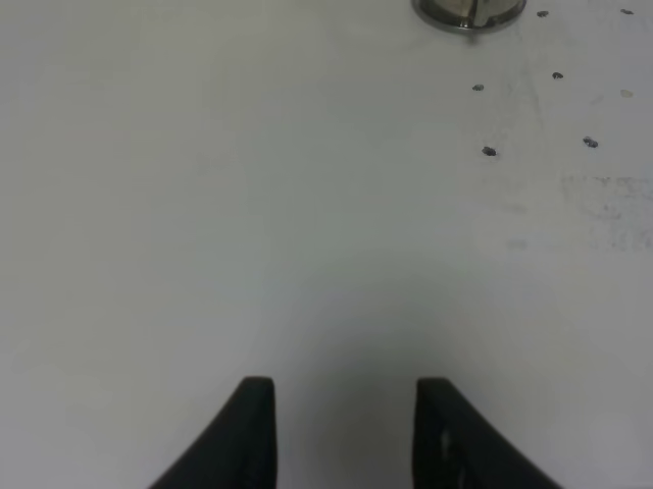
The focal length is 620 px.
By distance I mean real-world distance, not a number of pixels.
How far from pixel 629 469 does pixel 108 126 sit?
0.382 m

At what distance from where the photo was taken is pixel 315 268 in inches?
14.73

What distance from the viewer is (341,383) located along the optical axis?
33.6cm

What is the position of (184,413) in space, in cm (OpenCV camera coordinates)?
(-7.8, 8.6, 32.6)

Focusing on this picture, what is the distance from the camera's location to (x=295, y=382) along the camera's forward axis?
1.104 ft

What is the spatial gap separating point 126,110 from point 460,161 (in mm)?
238

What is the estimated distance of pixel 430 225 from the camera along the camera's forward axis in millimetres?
392

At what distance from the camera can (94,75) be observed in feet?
1.513

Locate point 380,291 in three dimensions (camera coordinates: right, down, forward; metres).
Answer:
(0.028, 0.026, 0.367)

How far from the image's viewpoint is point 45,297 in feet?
1.190

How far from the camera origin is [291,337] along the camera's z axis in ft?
1.148

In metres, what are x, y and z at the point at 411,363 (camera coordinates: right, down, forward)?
(0.044, 0.064, 0.342)

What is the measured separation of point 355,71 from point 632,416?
30.1cm

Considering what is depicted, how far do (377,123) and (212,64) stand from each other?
13.7cm

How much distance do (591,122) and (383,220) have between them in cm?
17.3

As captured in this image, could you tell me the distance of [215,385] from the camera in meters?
0.334

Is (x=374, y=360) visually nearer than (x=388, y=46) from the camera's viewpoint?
Yes

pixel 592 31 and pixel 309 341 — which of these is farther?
pixel 592 31

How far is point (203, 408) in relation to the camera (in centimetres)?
32.7

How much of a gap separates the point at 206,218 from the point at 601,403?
253mm
